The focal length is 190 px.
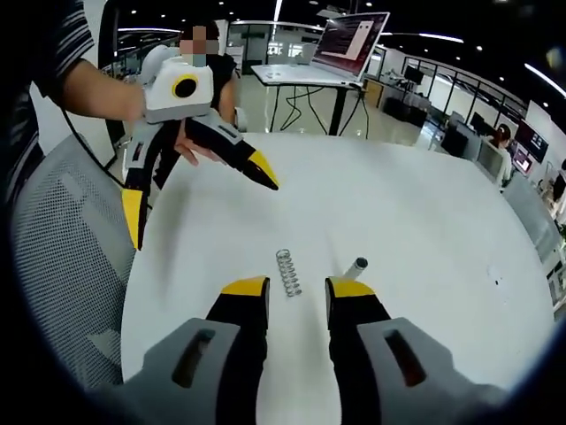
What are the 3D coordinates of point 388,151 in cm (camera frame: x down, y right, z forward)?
(-15.3, 29.6, 50.2)

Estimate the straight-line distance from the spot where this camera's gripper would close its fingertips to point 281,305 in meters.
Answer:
0.06

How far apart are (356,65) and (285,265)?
1.725 feet

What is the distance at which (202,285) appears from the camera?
0.17 m

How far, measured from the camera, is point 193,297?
0.512ft

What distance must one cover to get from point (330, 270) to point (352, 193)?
0.536 feet

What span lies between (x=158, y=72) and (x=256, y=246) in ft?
0.73

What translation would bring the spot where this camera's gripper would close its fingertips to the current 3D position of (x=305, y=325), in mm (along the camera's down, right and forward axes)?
(58, 10, 29)

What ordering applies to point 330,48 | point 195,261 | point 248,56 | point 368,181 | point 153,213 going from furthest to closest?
point 248,56
point 330,48
point 368,181
point 153,213
point 195,261

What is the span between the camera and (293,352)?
0.13m

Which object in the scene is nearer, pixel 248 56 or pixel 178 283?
pixel 178 283

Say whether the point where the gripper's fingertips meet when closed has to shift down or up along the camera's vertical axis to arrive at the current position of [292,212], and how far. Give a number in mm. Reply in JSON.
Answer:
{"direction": "up", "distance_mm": 47}

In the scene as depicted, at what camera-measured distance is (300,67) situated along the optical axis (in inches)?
21.10

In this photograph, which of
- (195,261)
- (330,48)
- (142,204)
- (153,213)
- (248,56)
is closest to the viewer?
(142,204)

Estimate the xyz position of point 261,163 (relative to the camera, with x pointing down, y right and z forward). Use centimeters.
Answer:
(-4.2, -3.2, 20.0)

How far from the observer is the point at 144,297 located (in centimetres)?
13.9

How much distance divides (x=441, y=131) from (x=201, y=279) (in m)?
5.21

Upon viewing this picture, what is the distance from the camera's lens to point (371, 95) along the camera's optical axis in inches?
149.92

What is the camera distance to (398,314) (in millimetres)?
163

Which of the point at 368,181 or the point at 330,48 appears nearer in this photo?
the point at 368,181

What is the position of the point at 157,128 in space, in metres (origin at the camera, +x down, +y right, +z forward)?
(-0.075, -0.137, 0.146)

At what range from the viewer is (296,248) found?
0.22 m

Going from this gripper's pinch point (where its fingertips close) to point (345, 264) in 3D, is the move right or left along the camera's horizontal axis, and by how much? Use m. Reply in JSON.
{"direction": "right", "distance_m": 0.062}

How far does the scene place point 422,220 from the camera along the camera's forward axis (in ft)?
0.96

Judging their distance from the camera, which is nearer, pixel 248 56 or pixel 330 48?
pixel 330 48

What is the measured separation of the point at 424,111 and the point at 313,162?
4.90 meters

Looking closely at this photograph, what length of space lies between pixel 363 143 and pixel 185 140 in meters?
0.47
